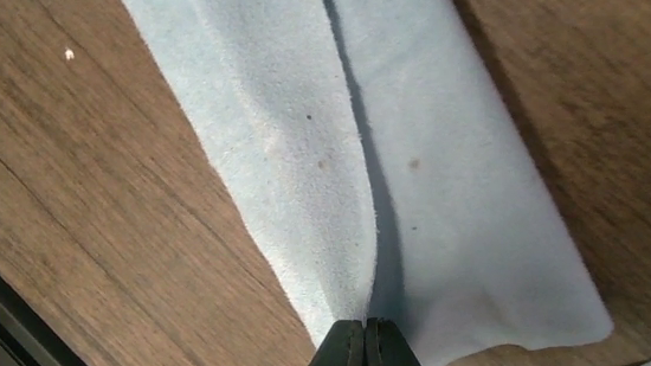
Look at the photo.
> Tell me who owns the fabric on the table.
I can't tell who owns the fabric from a photo.
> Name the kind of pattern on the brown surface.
Wood grain
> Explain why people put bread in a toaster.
People put bread in a toaster to make it warm, brown and crisp.
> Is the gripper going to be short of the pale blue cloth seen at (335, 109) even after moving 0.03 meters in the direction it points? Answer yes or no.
no
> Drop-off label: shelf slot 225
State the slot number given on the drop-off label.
The drop-off label gives slot number 225.
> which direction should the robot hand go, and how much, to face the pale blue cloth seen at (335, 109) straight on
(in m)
left 0.006 meters and up 0.046 meters
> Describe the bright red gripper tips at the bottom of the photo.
The gripper tips at the bottom are black, not bright red.
